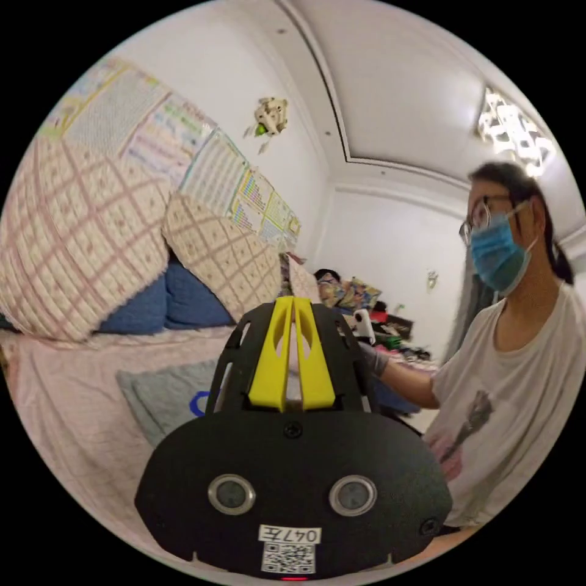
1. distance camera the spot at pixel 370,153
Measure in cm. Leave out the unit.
273
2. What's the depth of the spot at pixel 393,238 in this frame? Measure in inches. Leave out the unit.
152
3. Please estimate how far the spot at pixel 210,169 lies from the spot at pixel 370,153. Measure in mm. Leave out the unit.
3433
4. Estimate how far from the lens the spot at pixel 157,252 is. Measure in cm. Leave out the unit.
77
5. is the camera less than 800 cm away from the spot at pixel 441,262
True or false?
true
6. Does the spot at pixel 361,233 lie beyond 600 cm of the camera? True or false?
false
